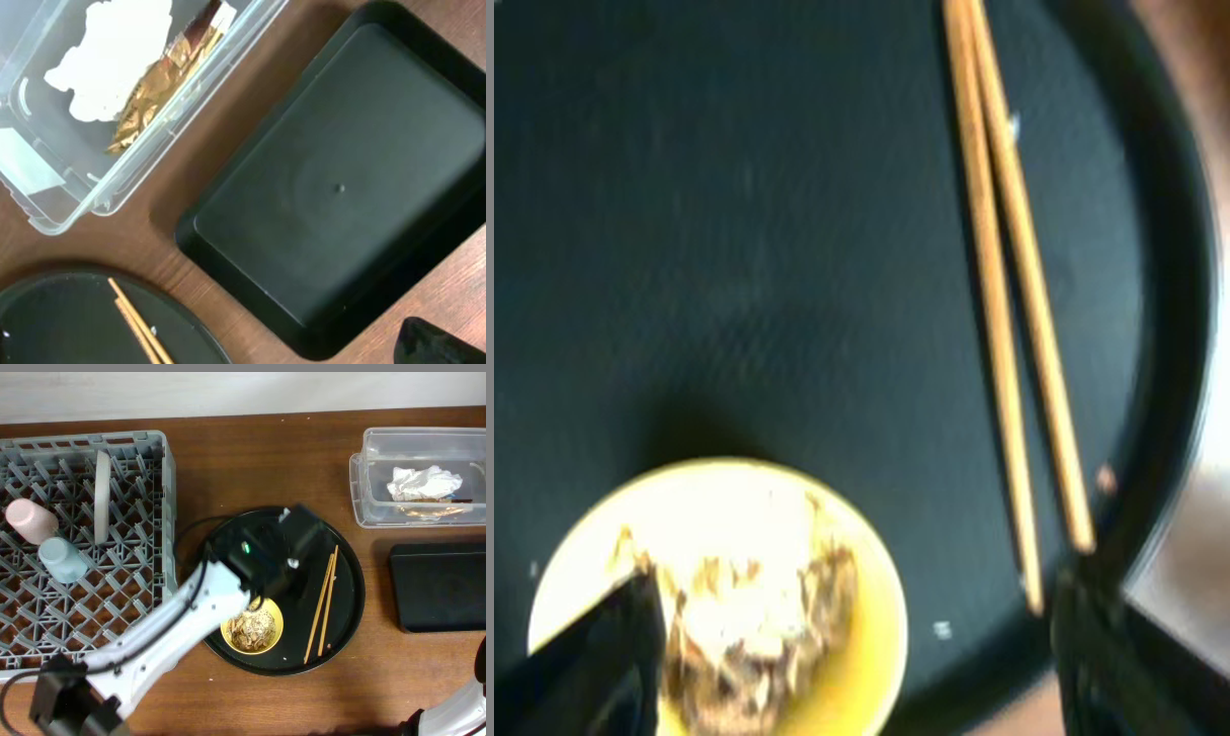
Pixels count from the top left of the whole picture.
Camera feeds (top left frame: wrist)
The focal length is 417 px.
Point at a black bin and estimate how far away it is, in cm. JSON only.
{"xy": [367, 199], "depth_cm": 38.0}
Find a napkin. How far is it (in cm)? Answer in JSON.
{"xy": [110, 40], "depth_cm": 35.9}
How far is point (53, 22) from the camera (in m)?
0.42
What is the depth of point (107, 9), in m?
0.35
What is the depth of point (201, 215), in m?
0.42
